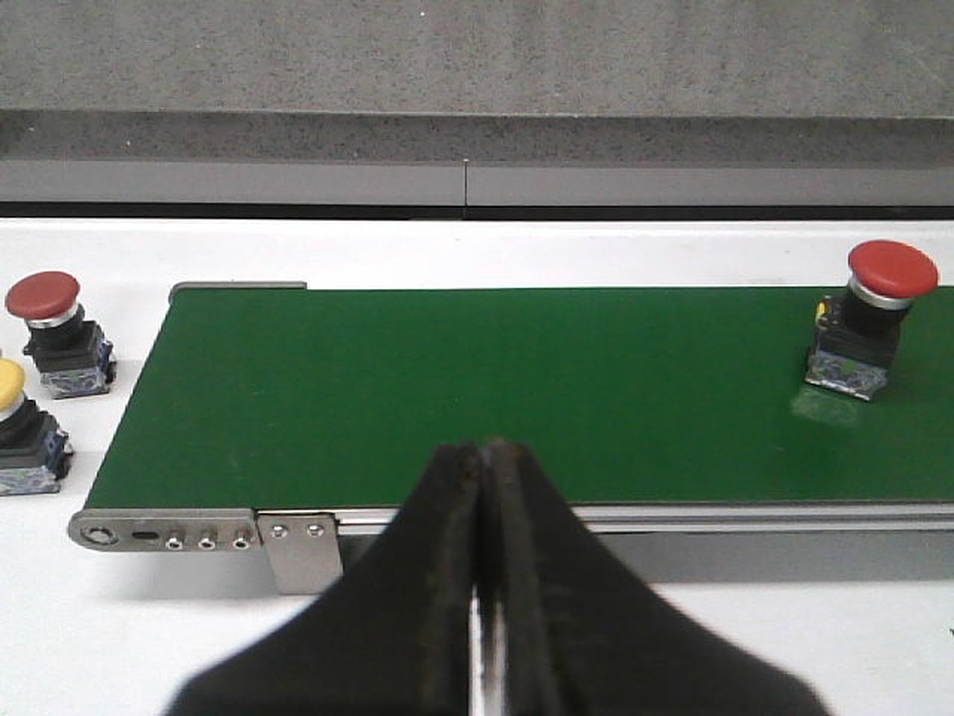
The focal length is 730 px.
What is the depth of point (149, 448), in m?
0.329
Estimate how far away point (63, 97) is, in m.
0.516
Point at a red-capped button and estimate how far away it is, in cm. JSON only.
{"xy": [45, 294], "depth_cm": 40.8}
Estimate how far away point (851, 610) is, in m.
0.361
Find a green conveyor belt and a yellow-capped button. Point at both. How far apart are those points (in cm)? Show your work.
Green conveyor belt: pixel (279, 399), depth ≈ 35.4 cm
Yellow-capped button: pixel (11, 372), depth ≈ 36.3 cm
Offset across the image ≈ 13.5 cm
Depth offset = 36.3 - 35.4 = 0.9 cm
Distance = √(offset across the image² + depth offset²) = √(13.5² + 0.9²) = 13.5 cm
